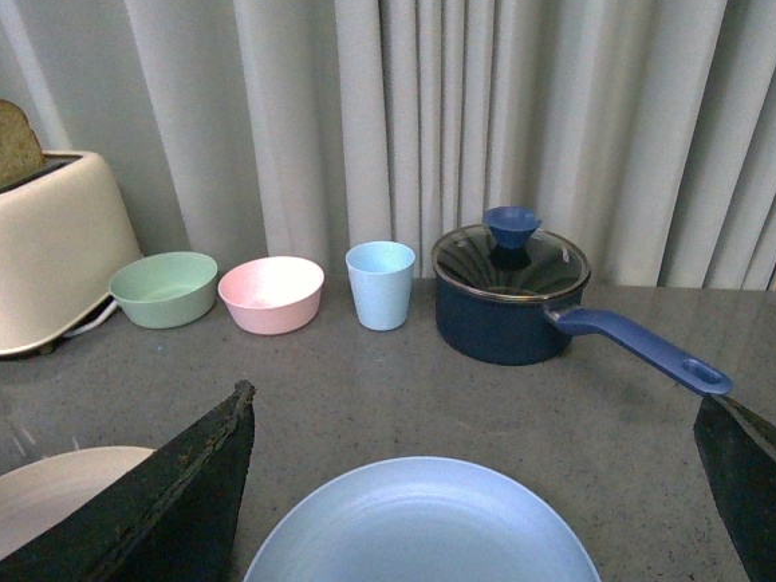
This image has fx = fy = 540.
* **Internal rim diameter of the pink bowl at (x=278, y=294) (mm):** 109 mm
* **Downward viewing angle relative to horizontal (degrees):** 30 deg
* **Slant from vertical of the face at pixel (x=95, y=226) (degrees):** 4 deg
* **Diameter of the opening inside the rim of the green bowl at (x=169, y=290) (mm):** 112 mm
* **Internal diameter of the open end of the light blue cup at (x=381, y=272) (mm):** 75 mm
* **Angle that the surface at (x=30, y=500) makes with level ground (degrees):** 25 deg
